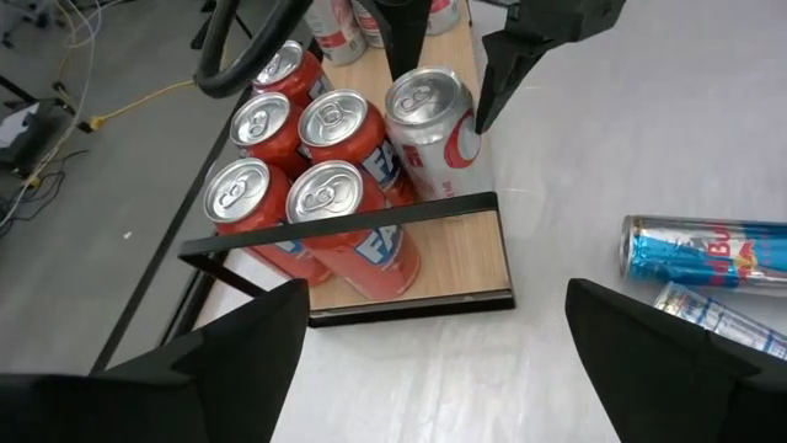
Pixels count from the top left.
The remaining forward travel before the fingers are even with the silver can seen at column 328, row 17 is 42cm.
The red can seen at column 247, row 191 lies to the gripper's left.
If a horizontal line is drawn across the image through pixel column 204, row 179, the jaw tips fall below it.
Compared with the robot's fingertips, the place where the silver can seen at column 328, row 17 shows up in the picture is higher.
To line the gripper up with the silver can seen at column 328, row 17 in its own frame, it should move 9cm left and 13cm up.
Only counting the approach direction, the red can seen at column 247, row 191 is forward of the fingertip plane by 17cm.
